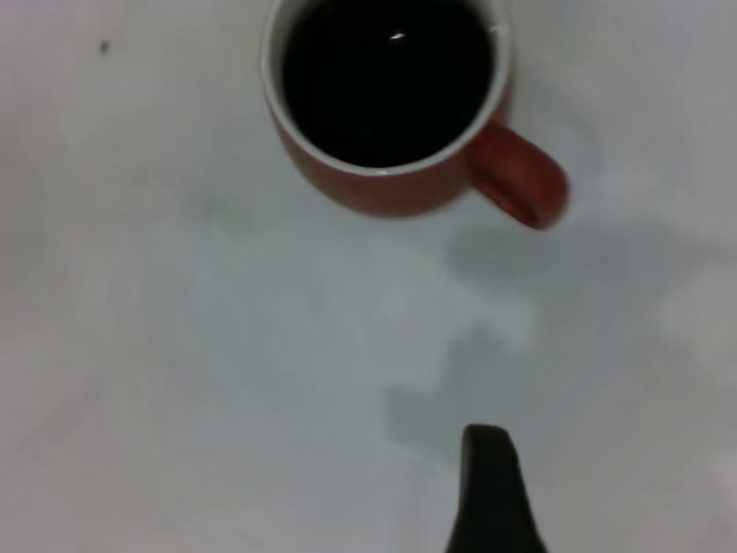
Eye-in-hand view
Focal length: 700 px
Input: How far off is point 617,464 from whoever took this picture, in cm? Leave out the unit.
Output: 30.8
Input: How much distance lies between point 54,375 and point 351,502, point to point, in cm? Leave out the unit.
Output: 14.8
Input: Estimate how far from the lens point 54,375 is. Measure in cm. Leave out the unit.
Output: 32.6
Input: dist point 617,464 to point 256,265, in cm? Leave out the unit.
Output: 18.3
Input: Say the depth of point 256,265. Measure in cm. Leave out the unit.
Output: 32.0
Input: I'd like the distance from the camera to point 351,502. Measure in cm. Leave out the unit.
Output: 31.6
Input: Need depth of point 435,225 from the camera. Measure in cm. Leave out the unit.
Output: 31.5
